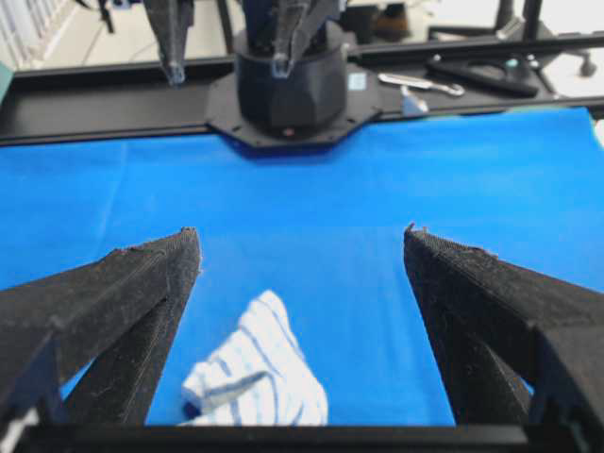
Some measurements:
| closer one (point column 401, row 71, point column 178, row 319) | point column 178, row 319 |
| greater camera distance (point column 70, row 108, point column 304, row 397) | point column 70, row 108 |
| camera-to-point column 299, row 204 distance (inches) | 22.9 |
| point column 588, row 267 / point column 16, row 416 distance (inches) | 19.3 |
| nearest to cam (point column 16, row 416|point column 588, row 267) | point column 16, row 416 |
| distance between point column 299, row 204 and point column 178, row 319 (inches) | 17.1 |
